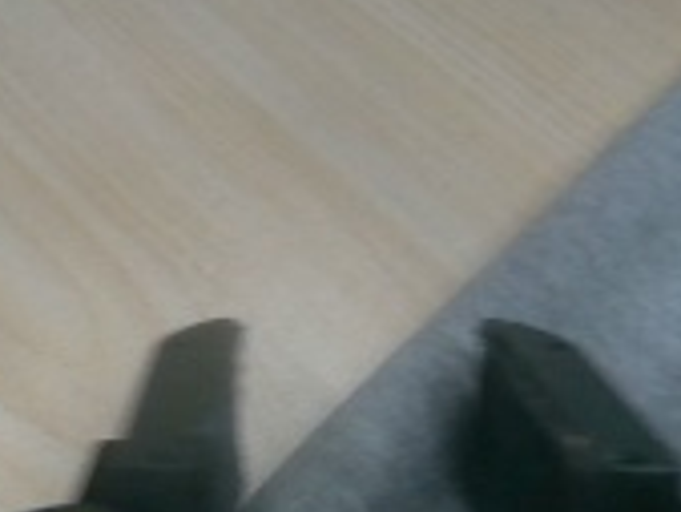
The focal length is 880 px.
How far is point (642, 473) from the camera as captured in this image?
70 mm

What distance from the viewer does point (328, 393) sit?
113mm

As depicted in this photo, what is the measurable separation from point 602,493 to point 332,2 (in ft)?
0.37

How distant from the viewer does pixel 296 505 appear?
0.293 feet

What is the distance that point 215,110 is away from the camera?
0.14 meters

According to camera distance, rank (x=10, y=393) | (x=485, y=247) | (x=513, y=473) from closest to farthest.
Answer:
(x=513, y=473) → (x=10, y=393) → (x=485, y=247)

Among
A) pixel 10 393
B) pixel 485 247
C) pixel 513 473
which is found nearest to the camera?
pixel 513 473

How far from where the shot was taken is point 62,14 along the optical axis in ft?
0.50

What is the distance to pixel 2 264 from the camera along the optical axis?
0.12 m

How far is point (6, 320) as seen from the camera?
0.12 m

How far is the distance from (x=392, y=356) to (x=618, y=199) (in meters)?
0.04

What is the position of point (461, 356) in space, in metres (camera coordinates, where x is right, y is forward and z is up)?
(0.014, 0.102, -0.012)

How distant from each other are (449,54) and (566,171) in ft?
0.10

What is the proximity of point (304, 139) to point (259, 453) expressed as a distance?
6.3 cm

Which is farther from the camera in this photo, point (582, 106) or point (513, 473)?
point (582, 106)

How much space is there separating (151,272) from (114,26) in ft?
0.16

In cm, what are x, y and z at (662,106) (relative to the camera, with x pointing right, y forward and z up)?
(4.9, 14.0, 2.2)

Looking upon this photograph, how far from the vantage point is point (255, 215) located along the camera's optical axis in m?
0.13

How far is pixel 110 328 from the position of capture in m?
0.12

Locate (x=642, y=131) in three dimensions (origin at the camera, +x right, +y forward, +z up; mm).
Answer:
(44, 135, 18)

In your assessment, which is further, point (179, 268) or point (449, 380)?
point (179, 268)

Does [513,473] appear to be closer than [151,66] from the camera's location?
Yes

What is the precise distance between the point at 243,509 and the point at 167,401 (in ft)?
0.05
